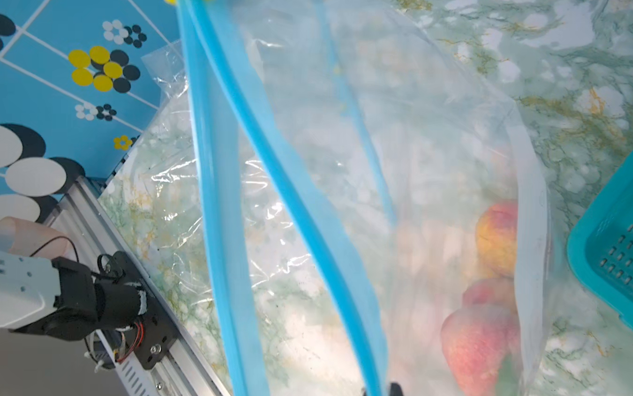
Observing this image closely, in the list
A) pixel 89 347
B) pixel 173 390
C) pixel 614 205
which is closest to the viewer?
pixel 614 205

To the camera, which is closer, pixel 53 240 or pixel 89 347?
pixel 89 347

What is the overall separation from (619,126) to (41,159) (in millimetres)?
913

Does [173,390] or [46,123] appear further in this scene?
[46,123]

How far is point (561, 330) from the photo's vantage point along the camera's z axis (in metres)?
0.287

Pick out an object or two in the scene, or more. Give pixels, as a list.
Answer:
- zip-top bag [414, 118]

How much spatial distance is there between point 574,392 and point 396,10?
52.6 centimetres

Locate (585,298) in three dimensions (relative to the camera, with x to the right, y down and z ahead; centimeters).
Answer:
(28.6, 10.0, 28.5)

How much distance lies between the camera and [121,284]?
525mm

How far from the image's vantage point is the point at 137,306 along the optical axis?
0.518 m

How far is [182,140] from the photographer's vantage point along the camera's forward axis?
0.612 m

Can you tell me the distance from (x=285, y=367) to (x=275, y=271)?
0.389ft

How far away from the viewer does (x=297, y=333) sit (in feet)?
1.358

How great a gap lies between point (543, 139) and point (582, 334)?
214 millimetres

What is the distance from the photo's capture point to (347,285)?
7.9 centimetres

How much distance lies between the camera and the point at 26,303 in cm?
40.9

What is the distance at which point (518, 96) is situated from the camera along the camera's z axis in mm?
379

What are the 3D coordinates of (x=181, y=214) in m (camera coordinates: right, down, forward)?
(-0.214, 0.028, 0.561)
